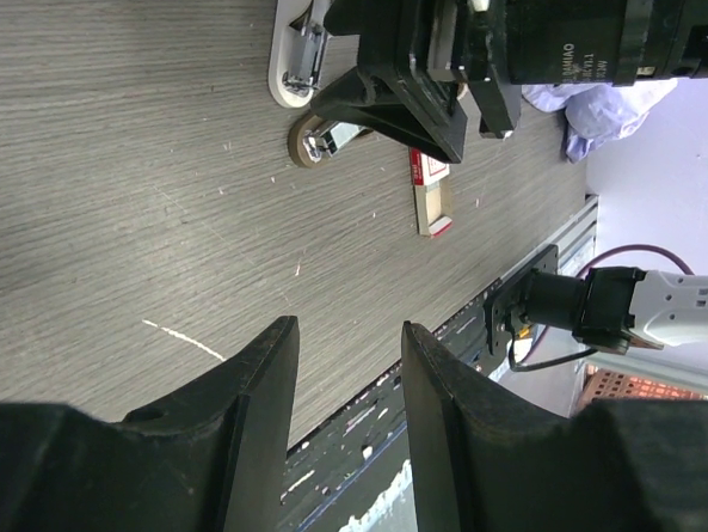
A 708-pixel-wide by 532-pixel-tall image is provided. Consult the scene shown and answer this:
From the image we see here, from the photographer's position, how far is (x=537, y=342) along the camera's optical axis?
0.63 m

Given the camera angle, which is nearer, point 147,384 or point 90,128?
point 90,128

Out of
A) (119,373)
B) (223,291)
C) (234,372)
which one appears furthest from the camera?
(223,291)

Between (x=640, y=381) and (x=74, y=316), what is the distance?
3.165ft

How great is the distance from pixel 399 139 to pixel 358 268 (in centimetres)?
12.5

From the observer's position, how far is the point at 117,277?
0.21 meters

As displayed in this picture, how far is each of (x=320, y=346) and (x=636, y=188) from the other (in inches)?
25.54

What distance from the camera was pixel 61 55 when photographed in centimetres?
17.8

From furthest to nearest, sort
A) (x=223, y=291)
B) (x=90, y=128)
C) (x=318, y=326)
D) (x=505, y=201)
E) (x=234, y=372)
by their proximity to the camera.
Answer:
(x=505, y=201) → (x=318, y=326) → (x=223, y=291) → (x=90, y=128) → (x=234, y=372)

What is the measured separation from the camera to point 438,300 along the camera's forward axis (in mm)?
427

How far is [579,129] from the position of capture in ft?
1.88

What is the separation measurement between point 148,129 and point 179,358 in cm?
11.1

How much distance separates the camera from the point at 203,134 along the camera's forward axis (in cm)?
22.8

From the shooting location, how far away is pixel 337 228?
1.019 ft

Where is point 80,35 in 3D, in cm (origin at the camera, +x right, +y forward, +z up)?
(-10.7, 18.2, 9.0)

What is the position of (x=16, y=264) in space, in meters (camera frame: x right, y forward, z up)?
(-0.129, 0.177, 0.000)

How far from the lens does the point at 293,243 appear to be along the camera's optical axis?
283mm

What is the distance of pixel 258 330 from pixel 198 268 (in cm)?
5.6

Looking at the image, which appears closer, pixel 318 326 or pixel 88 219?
pixel 88 219

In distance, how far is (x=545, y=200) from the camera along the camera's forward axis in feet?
1.94

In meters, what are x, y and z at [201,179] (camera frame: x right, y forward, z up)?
(-0.075, 0.231, 0.042)

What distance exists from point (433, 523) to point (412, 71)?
10.9cm

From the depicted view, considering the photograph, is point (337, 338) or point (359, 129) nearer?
point (359, 129)
